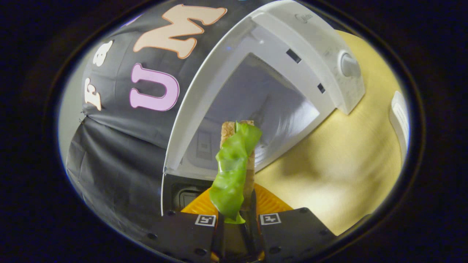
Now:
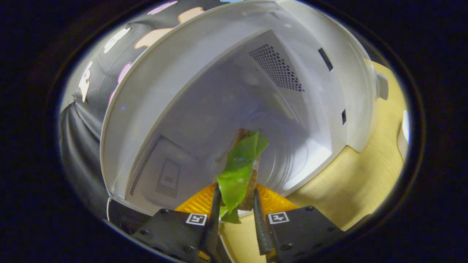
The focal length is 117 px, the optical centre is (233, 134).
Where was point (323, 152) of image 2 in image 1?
[313, 114]
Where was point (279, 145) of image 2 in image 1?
[282, 108]
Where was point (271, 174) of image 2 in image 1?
[278, 130]
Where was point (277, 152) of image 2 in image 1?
[281, 114]
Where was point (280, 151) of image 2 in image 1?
[284, 113]
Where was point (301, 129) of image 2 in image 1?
[296, 96]
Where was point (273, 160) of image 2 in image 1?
[279, 120]
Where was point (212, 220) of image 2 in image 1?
on the gripper
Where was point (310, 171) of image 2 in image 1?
[304, 127]
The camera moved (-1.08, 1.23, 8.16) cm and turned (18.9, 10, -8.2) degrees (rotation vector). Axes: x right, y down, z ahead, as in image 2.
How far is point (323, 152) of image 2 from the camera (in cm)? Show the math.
Same point in image 1: (313, 114)
Lens distortion: too large to triangulate
Estimated depth ≈ 13.8 cm
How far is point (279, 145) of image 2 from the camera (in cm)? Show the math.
Same point in image 1: (282, 108)
Lens distortion: too large to triangulate
Estimated depth ≈ 20.6 cm
